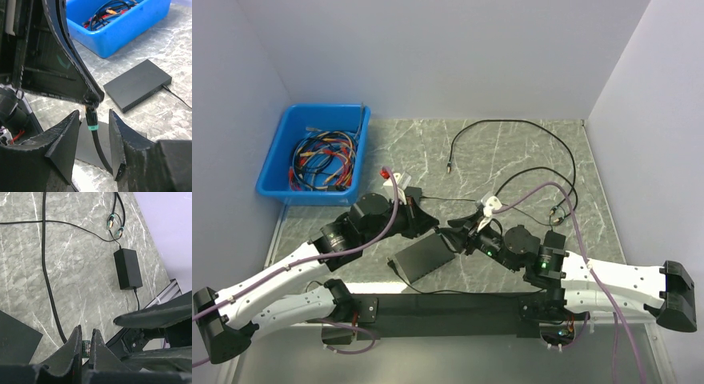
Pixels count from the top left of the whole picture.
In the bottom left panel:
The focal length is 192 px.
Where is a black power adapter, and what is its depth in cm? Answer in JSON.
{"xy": [128, 268], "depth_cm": 49.9}
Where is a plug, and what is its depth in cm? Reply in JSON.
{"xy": [84, 348], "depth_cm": 10.3}
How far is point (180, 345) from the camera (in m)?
0.19
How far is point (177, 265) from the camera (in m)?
0.70
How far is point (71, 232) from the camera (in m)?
0.45
